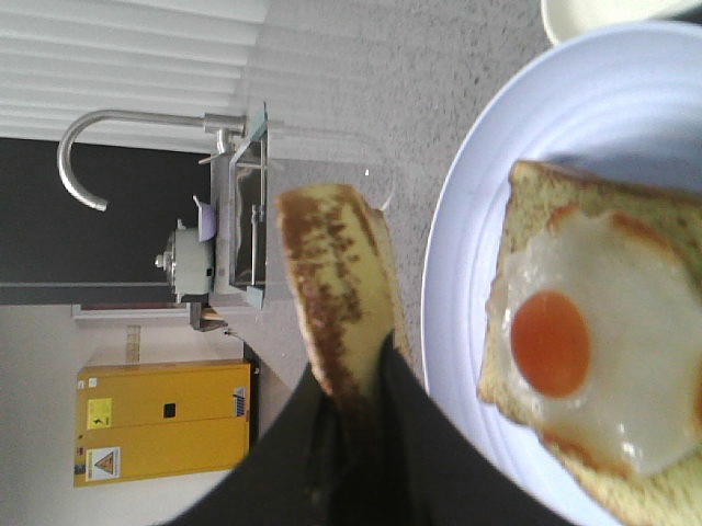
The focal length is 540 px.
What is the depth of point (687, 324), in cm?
15.1
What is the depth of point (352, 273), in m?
0.100
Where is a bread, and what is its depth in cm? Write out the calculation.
Pixel: (340, 262)
Edges: (324, 184), (373, 439)
Span in the image = sqrt((373 - 324)^2 + (439 - 184)^2) = 260 px
Real span: about 4.8 cm
Depth = focal length * real span / span in the image = 540 * 4.8 / 260 = 10.0 cm
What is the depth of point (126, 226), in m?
2.034
